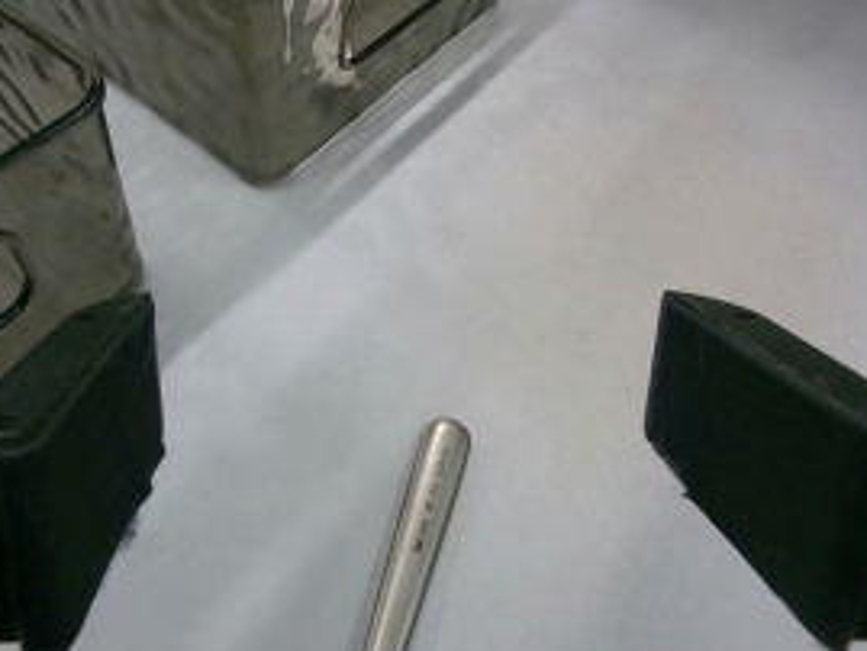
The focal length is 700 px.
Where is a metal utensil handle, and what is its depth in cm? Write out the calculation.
Position in the image: (417, 530)
Opposite edges: (390, 539), (439, 553)
Span in pixels = √((439 - 390)² + (553 - 539)²) = 51 px
Actual span ≈ 1.3 cm
Distance = focal length × actual span / span in pixels = 700 × 1.3 / 51 = 17.8 cm
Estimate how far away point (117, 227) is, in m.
0.185
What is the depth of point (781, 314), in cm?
22.7
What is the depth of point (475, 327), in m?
0.216
